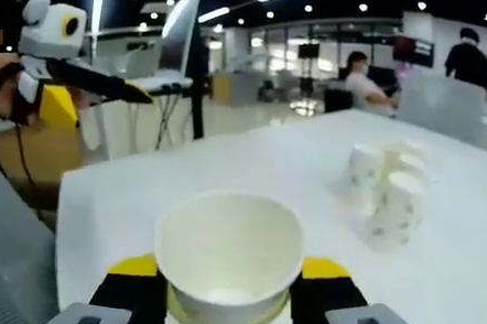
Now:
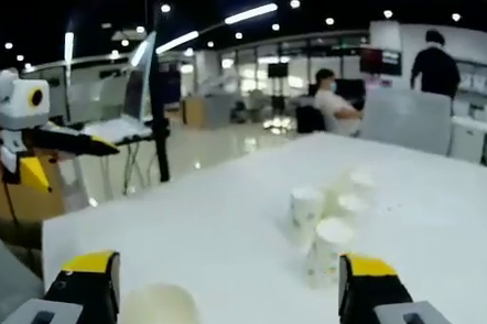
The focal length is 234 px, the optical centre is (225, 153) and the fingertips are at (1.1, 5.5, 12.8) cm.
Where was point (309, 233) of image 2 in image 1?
[367, 192]
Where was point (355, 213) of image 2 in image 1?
[421, 171]
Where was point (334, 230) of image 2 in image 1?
[407, 182]
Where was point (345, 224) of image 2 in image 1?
[415, 179]
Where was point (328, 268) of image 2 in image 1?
[401, 224]
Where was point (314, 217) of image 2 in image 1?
[374, 175]
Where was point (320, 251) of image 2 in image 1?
[391, 206]
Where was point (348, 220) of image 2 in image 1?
[417, 176]
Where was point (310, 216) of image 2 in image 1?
[370, 173]
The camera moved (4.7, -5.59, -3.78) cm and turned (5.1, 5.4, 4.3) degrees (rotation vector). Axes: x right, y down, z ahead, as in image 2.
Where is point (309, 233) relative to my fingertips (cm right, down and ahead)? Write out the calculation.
In image 1: (367, 192)
Lens distortion: too large to triangulate
Depth by eye ~ 33.4 cm
Right of the camera ~ 13.0 cm
Down from the camera ~ 12.5 cm
Offset = (right, down, depth) - fingertips = (13.0, 12.5, 33.4) - (1.1, 5.5, 12.8) = (11.9, 7.0, 20.6) cm
Would the fingertips close on that exact spot? no
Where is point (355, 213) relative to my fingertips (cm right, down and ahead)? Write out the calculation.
In image 1: (421, 171)
Lens distortion: too large to triangulate
Depth by eye ~ 27.7 cm
Right of the camera ~ 17.7 cm
Down from the camera ~ 8.2 cm
Offset = (right, down, depth) - fingertips = (17.7, 8.2, 27.7) - (1.1, 5.5, 12.8) = (16.6, 2.7, 14.9) cm
Would the fingertips close on that exact spot? no
